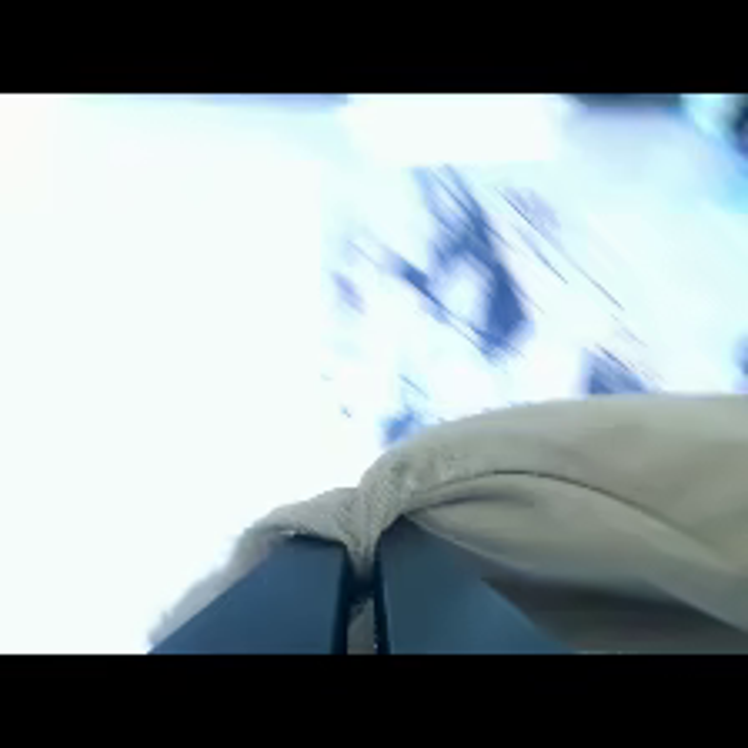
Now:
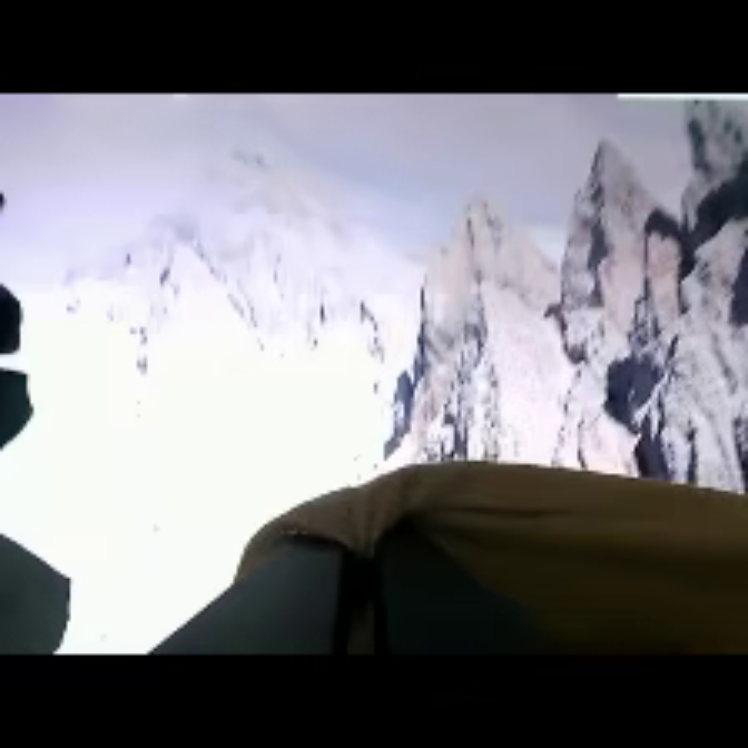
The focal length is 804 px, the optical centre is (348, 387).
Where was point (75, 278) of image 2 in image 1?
out of view
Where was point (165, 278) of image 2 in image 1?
out of view
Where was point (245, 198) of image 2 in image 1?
out of view
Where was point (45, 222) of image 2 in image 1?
out of view
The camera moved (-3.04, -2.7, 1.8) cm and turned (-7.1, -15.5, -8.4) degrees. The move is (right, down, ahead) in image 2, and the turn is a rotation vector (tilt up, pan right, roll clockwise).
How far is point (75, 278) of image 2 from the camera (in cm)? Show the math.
In image 1: out of view, so can't triangulate
Estimated depth ≈ 64.4 cm
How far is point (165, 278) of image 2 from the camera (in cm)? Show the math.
In image 1: out of view, so can't triangulate
Estimated depth ≈ 64.9 cm
